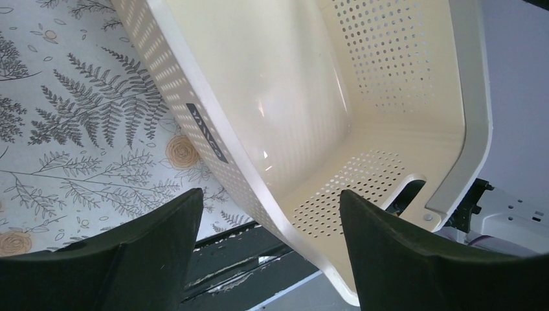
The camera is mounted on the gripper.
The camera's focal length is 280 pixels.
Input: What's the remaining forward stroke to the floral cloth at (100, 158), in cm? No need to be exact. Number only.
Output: 10
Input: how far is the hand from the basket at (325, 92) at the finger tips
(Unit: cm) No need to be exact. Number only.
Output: 31
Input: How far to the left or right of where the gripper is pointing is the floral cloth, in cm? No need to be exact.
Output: left 18
